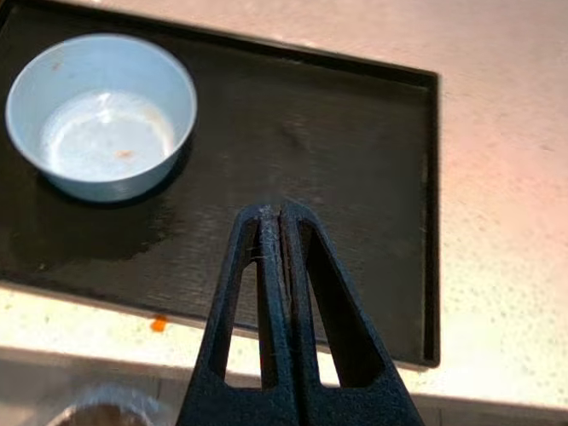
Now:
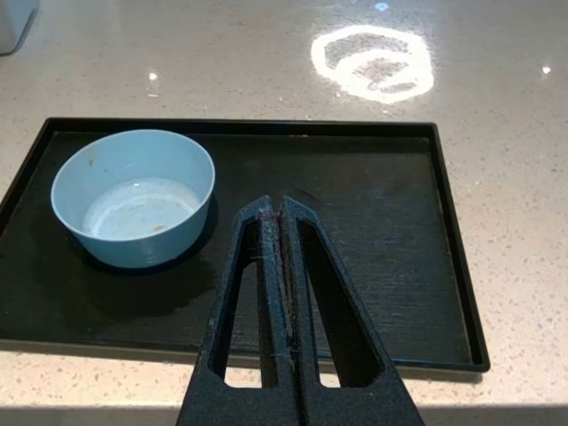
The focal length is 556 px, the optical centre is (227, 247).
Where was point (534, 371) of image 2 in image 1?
[477, 366]
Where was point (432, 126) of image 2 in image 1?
[435, 77]
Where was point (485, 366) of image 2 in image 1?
[436, 362]
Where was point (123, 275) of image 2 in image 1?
[82, 208]
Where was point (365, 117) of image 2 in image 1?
[366, 47]
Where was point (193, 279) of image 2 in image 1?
[157, 224]
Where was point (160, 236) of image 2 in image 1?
[128, 181]
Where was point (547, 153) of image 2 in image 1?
[543, 126]
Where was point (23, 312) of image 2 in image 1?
out of view
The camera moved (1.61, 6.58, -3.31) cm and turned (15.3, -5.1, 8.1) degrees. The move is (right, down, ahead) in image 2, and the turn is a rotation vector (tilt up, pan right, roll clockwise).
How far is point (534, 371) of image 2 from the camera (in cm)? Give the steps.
In image 1: (477, 366)
Lens distortion: small
With the camera's turn undone = (477, 366) rotated by (-15.3, 5.1, -8.1) degrees = (595, 497)
Parallax in y = 497 - 371 = 126 px
Pixels from centre = 497 - 247 = 250 px
Depth = (focal length × move down - pixels from centre × move ahead) / parallax = (556 × 6.58 - 250 × (-3.31)) / 126 = (3658.48 - (-827.5)) / 126 = 4485.98 / 126 = 35.6 cm
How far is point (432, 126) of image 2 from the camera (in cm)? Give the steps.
In image 1: (435, 77)
Lens distortion: small
With the camera's turn undone = (435, 77) rotated by (-15.3, 5.1, -8.1) degrees = (465, 197)
Parallax in y = 197 - 126 = 71 px
Pixels from centre = 197 - 247 = -50 px
Depth = (focal length × move down - pixels from centre × move ahead) / parallax = (556 × 6.58 - (-50) × (-3.31)) / 71 = (3658.48 - 165.5) / 71 = 3492.98 / 71 = 49.2 cm
